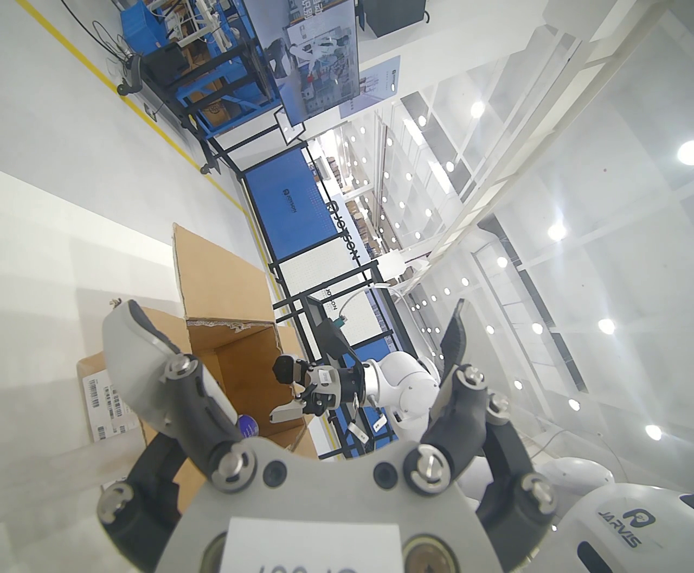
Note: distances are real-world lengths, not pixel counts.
Work out how far the spot at pixel (413, 230) is from the spot at pixel (203, 110). -> 456 cm
the depth at the spot at pixel (553, 75)? -> 363 cm
Where along the depth axis is the spot at pixel (330, 55), counting from the camera? -> 216 cm
Tell me how far into the scene the spot at pixel (311, 387) sits, measured from the camera. -> 40 cm
does the spot at pixel (203, 110) sit further than 100 cm away from the lens
Answer yes or no. -> Yes
Estimate the camera's range to the spot at pixel (121, 155). -> 149 cm
